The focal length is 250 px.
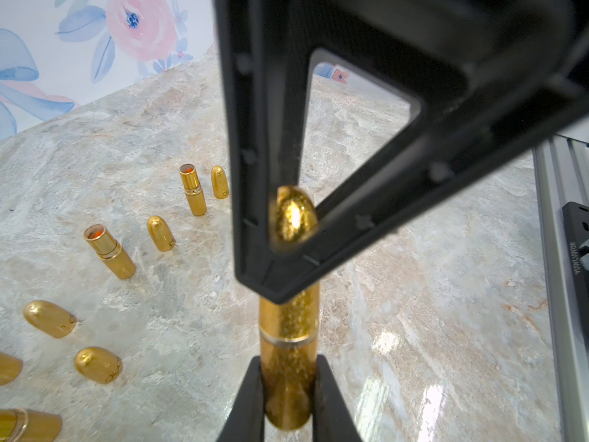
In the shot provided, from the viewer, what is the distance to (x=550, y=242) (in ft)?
1.011

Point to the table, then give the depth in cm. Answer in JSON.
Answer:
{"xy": [418, 306], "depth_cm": 24.6}

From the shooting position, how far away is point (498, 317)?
245 millimetres

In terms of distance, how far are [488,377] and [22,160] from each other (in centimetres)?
58.7

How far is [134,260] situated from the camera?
25.5cm

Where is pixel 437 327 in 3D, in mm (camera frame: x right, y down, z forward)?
(134, 94, 234)

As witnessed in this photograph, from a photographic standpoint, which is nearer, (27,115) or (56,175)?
(56,175)

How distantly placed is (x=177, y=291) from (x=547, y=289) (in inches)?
15.17

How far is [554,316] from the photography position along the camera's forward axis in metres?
0.250

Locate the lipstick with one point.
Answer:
(289, 328)

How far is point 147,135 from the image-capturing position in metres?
0.387

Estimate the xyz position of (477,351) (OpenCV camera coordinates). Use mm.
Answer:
(163, 109, 224)

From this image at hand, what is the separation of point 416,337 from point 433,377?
30mm

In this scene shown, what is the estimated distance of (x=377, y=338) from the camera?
0.224 metres

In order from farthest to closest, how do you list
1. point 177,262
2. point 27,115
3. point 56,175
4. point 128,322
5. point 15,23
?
point 27,115, point 15,23, point 56,175, point 177,262, point 128,322

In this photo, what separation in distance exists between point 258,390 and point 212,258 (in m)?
0.206

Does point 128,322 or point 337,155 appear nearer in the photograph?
point 128,322

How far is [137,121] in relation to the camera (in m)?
0.407

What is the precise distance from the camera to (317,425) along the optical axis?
6.3 centimetres
